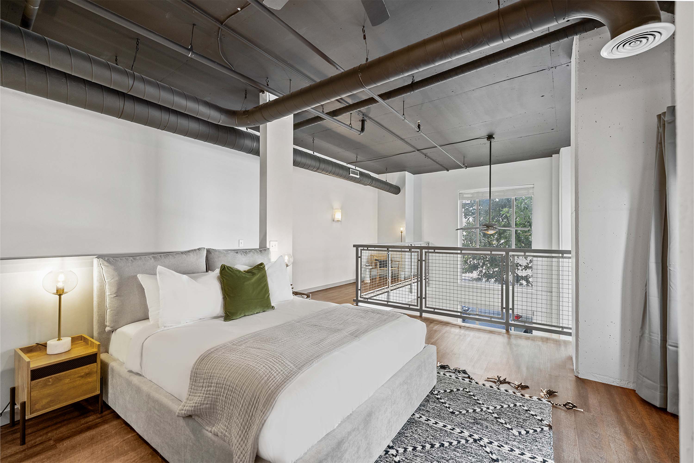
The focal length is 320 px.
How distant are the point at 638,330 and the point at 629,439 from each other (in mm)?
1037

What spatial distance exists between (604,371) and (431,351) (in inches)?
65.8

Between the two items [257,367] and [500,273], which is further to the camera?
[500,273]

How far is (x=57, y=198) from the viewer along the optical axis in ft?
11.2

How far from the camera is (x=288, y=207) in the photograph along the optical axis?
4.35m

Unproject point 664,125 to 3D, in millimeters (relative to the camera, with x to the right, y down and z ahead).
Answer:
(2443, -811, 2475)

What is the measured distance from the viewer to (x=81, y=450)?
199cm

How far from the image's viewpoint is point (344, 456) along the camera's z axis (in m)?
1.56

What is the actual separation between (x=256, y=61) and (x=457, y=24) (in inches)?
81.5

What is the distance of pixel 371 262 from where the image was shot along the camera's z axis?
639 cm

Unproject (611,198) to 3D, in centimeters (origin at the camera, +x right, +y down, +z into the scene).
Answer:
(233, -29, 283)

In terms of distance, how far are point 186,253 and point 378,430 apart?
220cm

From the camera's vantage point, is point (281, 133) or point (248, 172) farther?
point (248, 172)

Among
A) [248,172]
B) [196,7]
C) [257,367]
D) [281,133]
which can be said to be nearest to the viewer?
[257,367]

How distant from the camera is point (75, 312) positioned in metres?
2.55

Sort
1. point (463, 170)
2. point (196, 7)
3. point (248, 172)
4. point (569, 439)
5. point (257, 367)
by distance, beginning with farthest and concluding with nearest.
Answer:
point (463, 170) > point (248, 172) > point (196, 7) > point (569, 439) > point (257, 367)

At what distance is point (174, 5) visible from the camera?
2.63m

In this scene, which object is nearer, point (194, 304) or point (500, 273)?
point (194, 304)

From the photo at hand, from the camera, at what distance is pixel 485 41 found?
7.91 feet

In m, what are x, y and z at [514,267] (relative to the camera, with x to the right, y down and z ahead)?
(2.30, 0.50, 4.44)

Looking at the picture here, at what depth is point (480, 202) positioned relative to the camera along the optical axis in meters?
8.30

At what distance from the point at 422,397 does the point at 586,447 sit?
1021 mm

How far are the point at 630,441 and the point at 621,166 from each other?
212 centimetres
